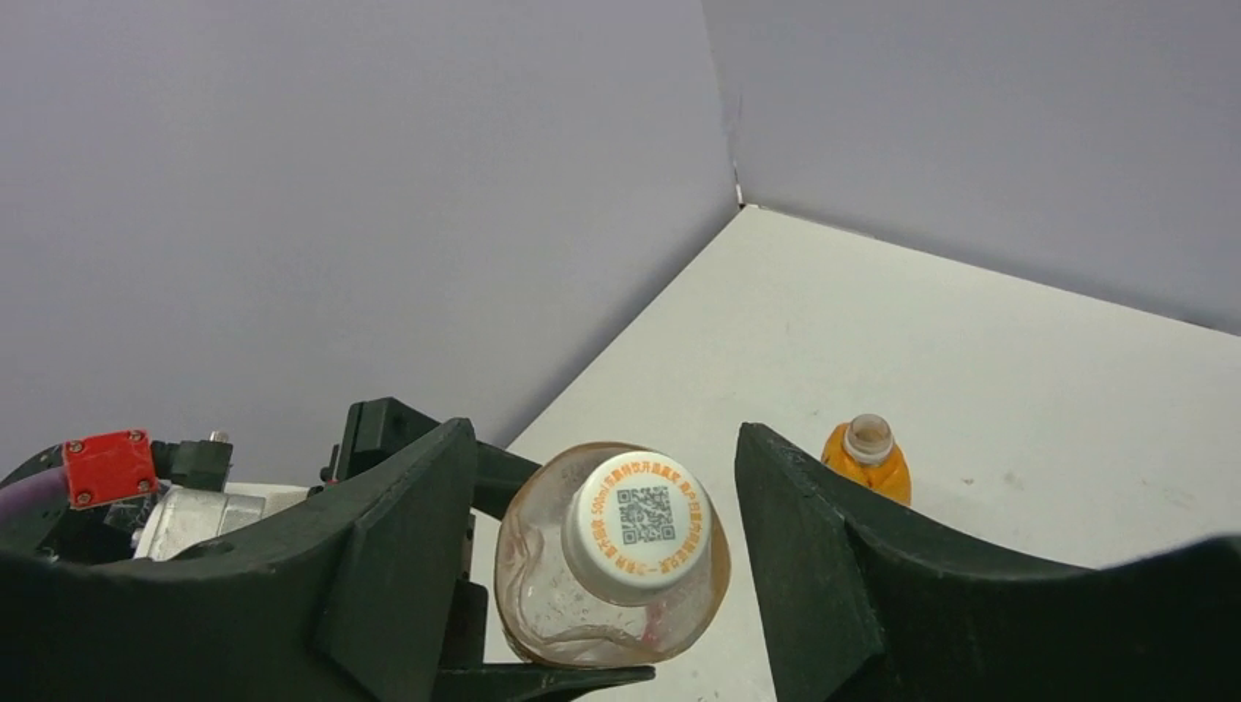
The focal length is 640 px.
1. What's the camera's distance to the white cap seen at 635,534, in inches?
5.4 inches
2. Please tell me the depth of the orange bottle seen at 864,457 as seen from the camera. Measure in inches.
17.0 inches
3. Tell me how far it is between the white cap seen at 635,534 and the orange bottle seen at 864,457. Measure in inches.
13.3 inches
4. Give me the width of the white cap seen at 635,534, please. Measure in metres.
0.034 metres
